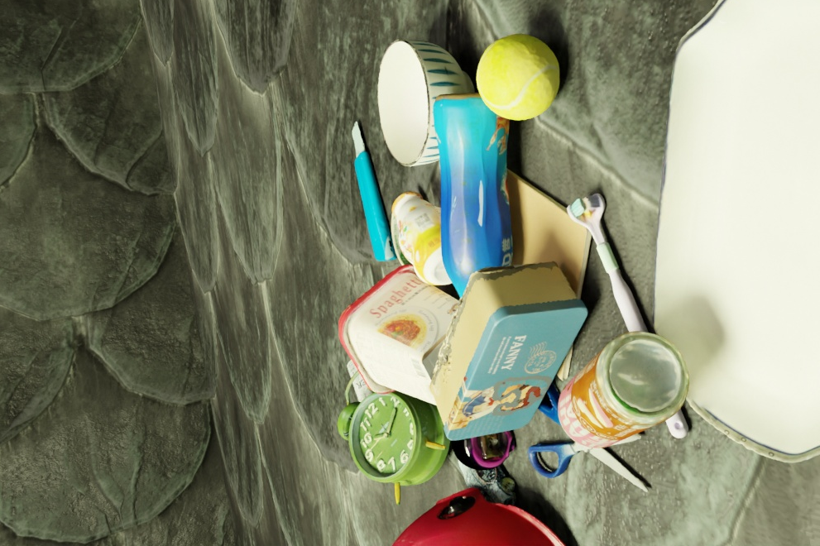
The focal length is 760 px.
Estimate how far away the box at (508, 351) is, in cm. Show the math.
Opposite edges: (546, 262), (457, 440)
Real size ≈ 16.6 cm
Size in pixels = √((546 − 457)² + (440 − 262)²) = 199 px
Distance = focal length × real size / size in pixels = 760 × 16.6 / 199 = 63.4 cm
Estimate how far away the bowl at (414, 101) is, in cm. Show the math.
Opposite edges: (423, 41), (423, 165)
Real size ≈ 11.8 cm
Size in pixels = 165 − 41 = 124 px
Distance = focal length × real size / size in pixels = 760 × 11.8 / 124 = 72.3 cm
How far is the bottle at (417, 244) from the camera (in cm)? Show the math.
Opposite edges: (414, 192), (429, 284)
Real size ≈ 9.3 cm
Size in pixels = √((429 − 414)² + (284 − 192)²) = 93 px
Distance = focal length × real size / size in pixels = 760 × 9.3 / 93 = 76.0 cm
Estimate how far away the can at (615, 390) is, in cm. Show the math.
Opposite edges: (560, 421), (683, 360)
Real size ≈ 9.4 cm
Size in pixels = √((683 − 560)² + (421 − 360)²) = 137 px
Distance = focal length × real size / size in pixels = 760 × 9.4 / 137 = 52.1 cm
